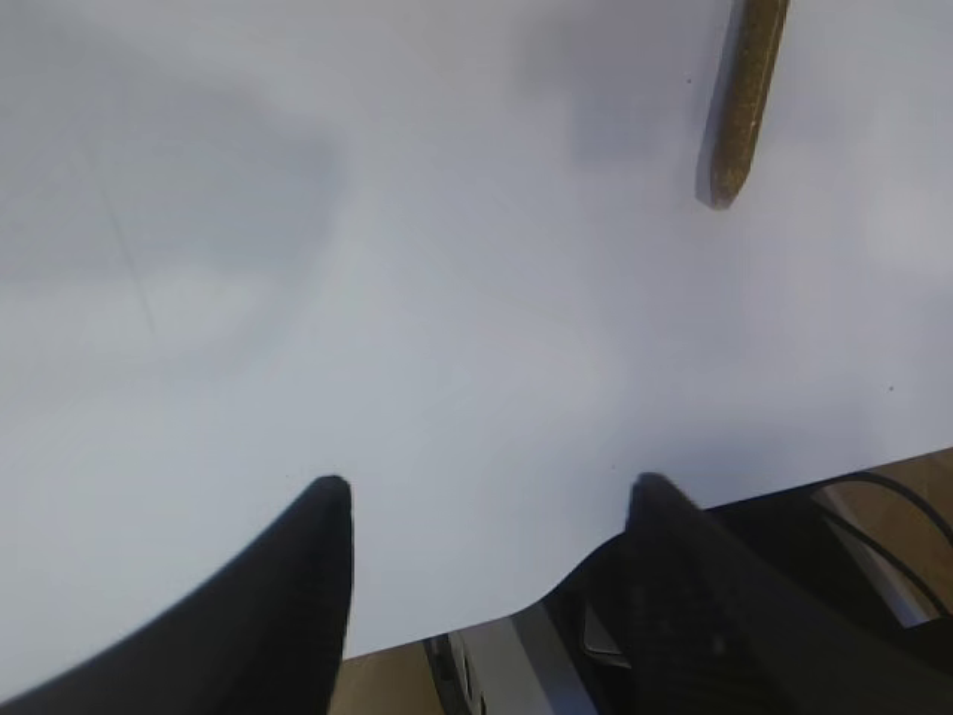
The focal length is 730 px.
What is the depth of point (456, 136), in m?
0.260
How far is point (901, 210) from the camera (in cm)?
29.6
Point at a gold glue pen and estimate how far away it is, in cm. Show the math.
Location: (746, 97)
Edges: (724, 98), (765, 107)
Size in pixels = sqrt((765 - 724)**2 + (107 - 98)**2) = 42 px
True size ~ 1.5 cm
Distance from the camera = focal length * true size / size in pixels = 730 * 1.5 / 42 = 26.1 cm
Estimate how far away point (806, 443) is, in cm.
31.2
